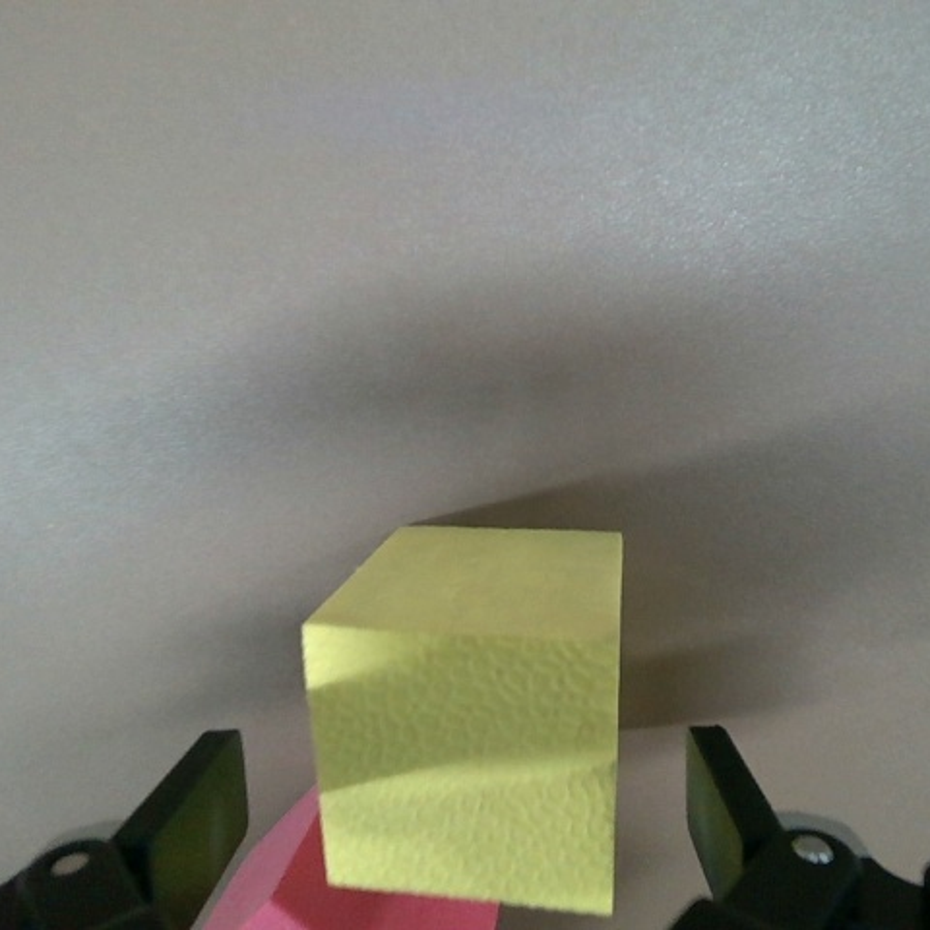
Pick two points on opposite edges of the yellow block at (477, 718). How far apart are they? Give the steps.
Real span ≈ 5.7 cm
Opposite edges: (310, 714), (616, 723)
Apparent span = sqrt((616 - 310)^2 + (723 - 714)^2) = 306 px
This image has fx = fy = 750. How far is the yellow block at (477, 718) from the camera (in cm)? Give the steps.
Depth = focal length * real span / apparent span = 750 * 5.7 / 306 = 14.0 cm
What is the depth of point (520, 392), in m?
0.190
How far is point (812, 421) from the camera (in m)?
0.181
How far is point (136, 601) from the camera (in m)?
0.221
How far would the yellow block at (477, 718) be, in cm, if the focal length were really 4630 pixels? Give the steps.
Depth = focal length * real span / apparent span = 4630 * 5.7 / 306 = 86.2 cm
